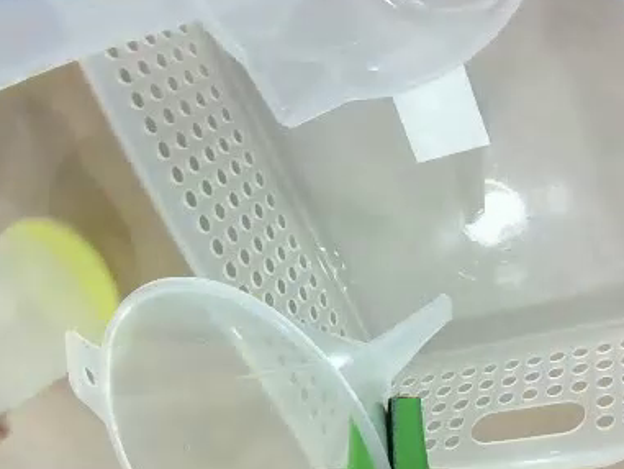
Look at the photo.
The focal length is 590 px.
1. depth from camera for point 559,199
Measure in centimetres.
~25.5 centimetres.
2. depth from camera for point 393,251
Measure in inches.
~11.9 inches.
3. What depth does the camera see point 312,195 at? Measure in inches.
~12.0 inches.
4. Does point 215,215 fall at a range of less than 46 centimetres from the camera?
Yes.
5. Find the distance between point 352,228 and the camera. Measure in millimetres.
~306 millimetres.
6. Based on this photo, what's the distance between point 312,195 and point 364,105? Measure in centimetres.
~5.7 centimetres.
